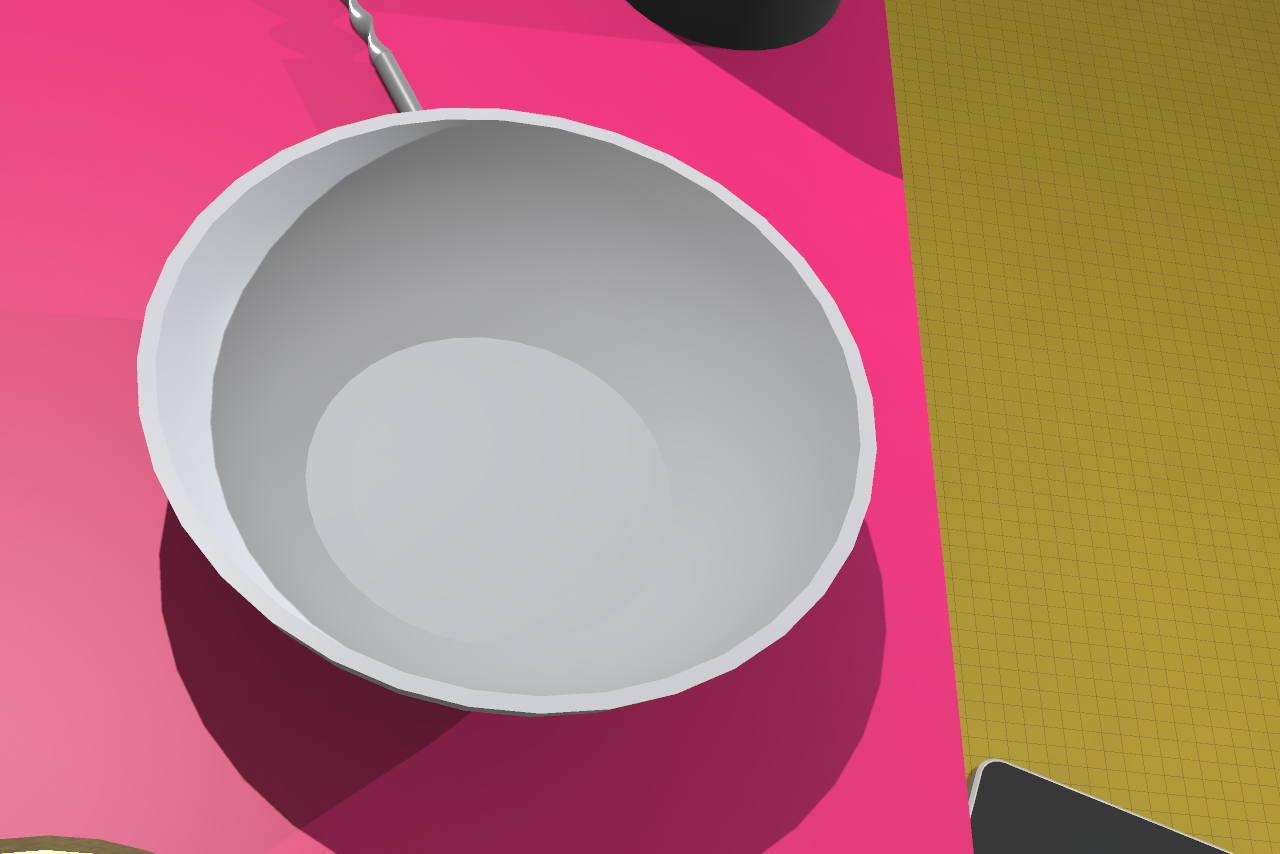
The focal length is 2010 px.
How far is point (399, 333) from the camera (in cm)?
38.7
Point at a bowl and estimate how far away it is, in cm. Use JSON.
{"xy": [506, 411], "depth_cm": 38.4}
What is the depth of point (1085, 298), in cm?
99.2
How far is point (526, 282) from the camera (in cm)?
39.4
